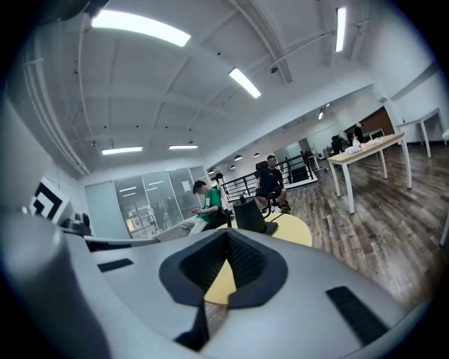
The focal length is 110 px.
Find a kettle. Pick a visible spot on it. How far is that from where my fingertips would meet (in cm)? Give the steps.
Where the fingertips would meet: at (218, 227), depth ≈ 10.7 cm
Kettle: at (248, 213), depth ≈ 44.7 cm
Ahead = object depth - fingertip depth = 44.7 - 10.7 = 34.0 cm
Right of the fingertips ≈ 11.2 cm
Down from the fingertips ≈ 10.7 cm
Straight-line distance = sqrt(ahead^2 + right^2 + down^2) = sqrt(34.0^2 + 11.2^2 + 10.7^2) = 37.4 cm
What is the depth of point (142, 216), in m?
3.199
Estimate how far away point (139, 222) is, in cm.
305.3
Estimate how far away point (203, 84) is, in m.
2.390
